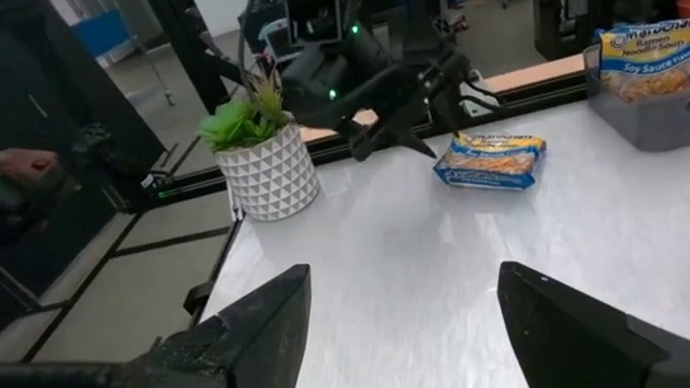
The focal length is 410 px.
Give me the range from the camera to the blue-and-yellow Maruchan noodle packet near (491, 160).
I'd estimate 0.525 meters.

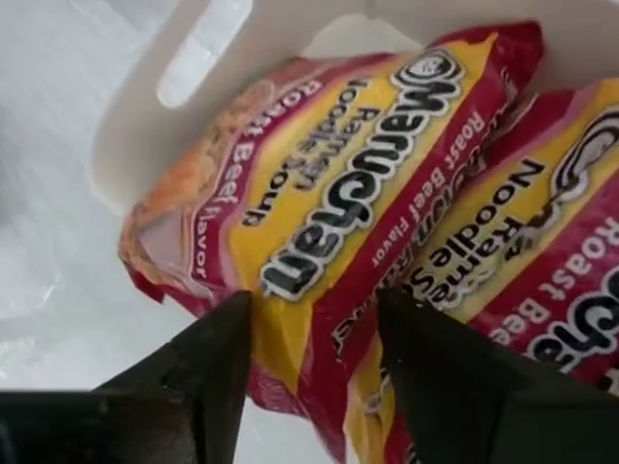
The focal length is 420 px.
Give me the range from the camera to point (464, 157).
I'd estimate 0.119 meters.

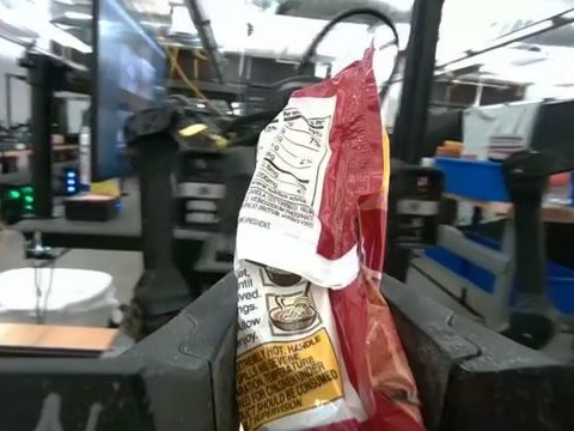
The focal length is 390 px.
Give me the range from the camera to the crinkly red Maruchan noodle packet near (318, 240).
I'd estimate 0.081 meters.

